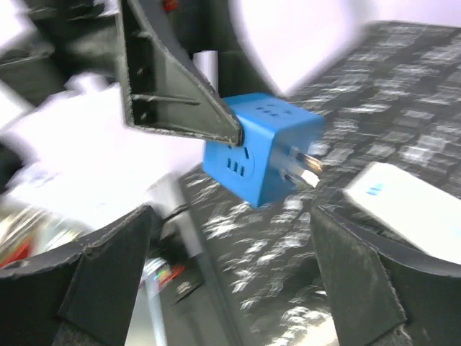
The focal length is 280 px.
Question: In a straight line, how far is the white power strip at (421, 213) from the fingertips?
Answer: The white power strip at (421, 213) is 353 mm away.

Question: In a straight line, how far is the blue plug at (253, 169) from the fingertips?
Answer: The blue plug at (253, 169) is 40 mm away.

